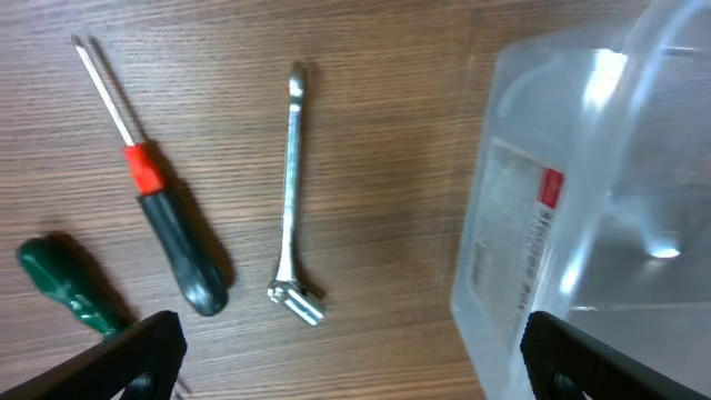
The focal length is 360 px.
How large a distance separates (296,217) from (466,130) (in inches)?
4.04

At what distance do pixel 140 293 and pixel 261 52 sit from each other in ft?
0.504

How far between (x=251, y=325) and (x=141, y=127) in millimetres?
130

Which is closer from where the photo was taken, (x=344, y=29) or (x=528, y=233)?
(x=528, y=233)

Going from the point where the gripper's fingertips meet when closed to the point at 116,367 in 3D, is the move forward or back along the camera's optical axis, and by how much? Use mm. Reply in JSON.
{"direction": "back", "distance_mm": 25}

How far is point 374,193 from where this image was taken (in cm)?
19.9

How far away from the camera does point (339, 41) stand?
0.554 ft

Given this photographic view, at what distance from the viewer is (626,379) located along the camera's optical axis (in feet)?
0.200

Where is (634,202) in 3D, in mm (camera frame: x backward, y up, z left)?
(-213, -1, -166)

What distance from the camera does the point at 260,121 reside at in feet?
0.588

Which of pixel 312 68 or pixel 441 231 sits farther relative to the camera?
pixel 441 231

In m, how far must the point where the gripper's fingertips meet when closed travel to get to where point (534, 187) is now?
0.084

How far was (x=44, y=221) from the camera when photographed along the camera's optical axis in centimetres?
18.8

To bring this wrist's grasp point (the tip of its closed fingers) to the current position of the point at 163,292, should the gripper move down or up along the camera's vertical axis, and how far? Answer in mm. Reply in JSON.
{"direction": "down", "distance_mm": 20}

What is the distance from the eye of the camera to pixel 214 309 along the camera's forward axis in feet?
0.645

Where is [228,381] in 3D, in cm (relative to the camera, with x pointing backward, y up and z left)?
(-23.9, -12.0, 8.6)

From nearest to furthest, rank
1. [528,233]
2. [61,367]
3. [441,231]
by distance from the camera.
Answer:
[61,367]
[528,233]
[441,231]

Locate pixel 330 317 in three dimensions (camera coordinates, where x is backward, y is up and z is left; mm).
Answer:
(-227, -73, 16)

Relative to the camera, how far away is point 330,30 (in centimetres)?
16.7

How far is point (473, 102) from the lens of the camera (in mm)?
185

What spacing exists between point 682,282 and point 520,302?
0.188 metres

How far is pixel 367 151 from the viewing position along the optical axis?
19.0cm

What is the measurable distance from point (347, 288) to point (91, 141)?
0.156 metres

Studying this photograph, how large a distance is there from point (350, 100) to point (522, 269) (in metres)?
0.109

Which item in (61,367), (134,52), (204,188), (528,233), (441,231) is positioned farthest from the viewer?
(441,231)

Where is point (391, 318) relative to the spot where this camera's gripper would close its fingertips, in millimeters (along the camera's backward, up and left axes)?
(-136, -41, -24)

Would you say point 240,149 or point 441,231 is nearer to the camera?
point 240,149
